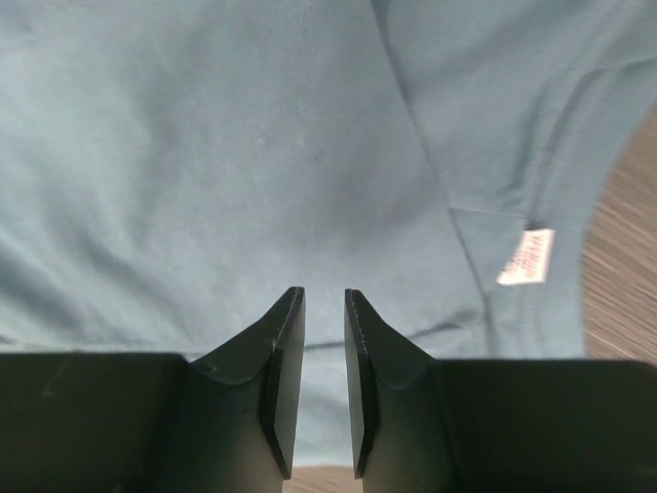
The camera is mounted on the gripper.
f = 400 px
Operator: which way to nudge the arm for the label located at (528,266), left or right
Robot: Right, judging by the image.
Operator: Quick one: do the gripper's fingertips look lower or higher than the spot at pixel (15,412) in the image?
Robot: In the image, the gripper's fingertips appear higher than the spot at pixel (15,412).
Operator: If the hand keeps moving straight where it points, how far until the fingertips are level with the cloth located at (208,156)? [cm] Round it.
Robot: Something like 5 cm.
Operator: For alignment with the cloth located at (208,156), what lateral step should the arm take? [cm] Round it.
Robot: Probably 5 cm to the left.
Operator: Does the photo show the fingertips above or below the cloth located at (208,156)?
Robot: In the photo, the fingertips are below the cloth located at (208,156).
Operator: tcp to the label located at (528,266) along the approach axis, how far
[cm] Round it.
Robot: Roughly 3 cm ahead of the tips.
